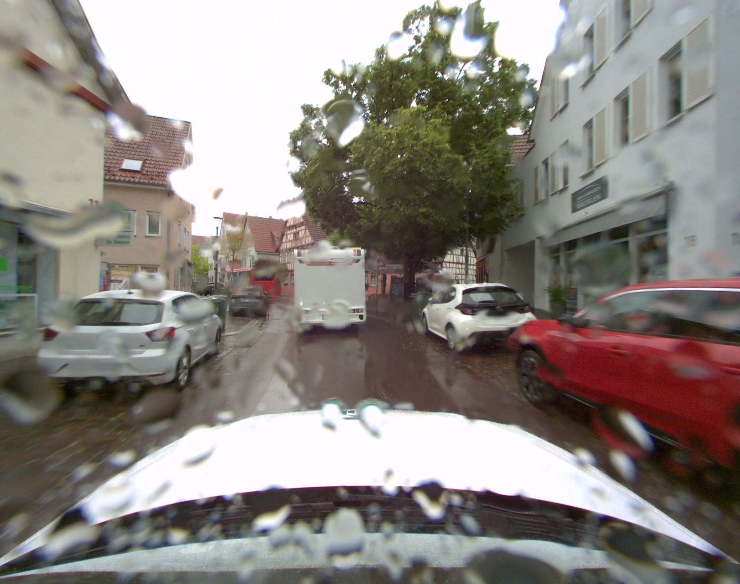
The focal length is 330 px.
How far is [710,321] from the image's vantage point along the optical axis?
2.65 m

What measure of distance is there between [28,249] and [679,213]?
548 inches

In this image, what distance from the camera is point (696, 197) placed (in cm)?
623

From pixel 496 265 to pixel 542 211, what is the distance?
18.4 feet

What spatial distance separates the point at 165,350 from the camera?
4354mm

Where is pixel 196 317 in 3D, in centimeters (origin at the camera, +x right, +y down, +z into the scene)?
(-304, 44, 565)

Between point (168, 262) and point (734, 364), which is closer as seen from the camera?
point (734, 364)

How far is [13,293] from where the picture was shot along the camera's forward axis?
6.33 m

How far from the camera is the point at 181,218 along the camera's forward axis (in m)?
20.0

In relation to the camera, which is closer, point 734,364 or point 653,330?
point 734,364

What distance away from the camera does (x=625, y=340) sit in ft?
9.63

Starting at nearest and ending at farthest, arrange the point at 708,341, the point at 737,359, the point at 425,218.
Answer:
the point at 737,359 < the point at 708,341 < the point at 425,218

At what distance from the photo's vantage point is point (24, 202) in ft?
20.1

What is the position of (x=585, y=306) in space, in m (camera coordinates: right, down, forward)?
(2.24, 0.14, 3.67)

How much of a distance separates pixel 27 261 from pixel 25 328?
213cm

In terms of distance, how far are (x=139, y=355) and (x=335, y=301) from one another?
6.28m

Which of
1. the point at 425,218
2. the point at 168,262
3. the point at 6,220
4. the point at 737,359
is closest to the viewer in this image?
the point at 737,359

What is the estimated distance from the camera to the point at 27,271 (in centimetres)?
735

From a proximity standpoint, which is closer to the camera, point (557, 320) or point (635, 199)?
point (557, 320)

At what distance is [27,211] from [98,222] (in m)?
1.47

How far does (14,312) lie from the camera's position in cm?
644

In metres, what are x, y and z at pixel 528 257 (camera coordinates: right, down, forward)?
(7.79, -1.70, 17.06)

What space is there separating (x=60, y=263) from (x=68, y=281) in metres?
0.45
